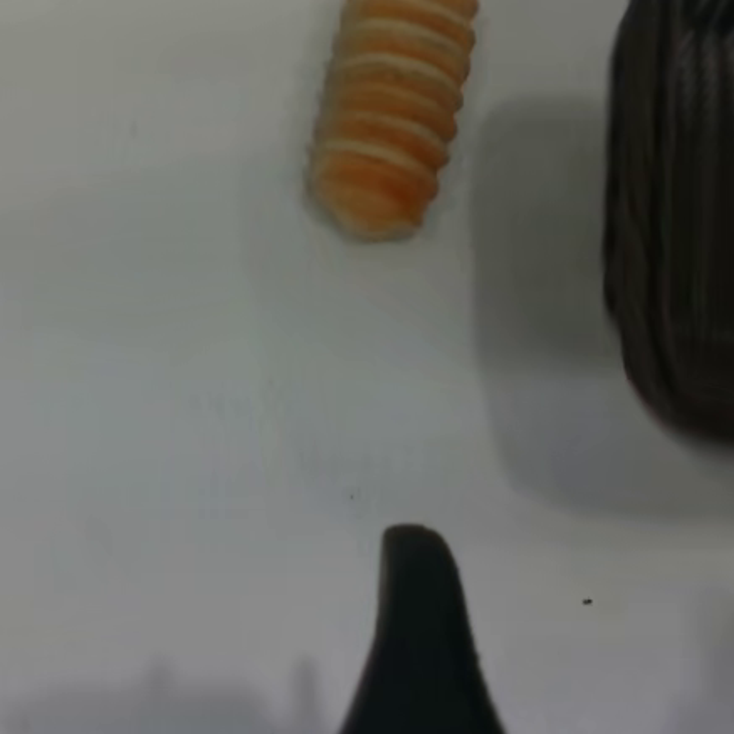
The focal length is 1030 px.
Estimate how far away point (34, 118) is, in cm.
49.2
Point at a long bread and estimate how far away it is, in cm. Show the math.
Pixel: (392, 91)
Opposite edges: (325, 78), (460, 107)
Span in pixels = √((460 − 325)² + (107 − 78)²) = 138 px
True span ≈ 6.4 cm
Depth = focal length × true span ÷ span in pixels = 1030 × 6.4 ÷ 138 = 47.8 cm
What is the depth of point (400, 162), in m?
0.455
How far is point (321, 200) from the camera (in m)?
0.479
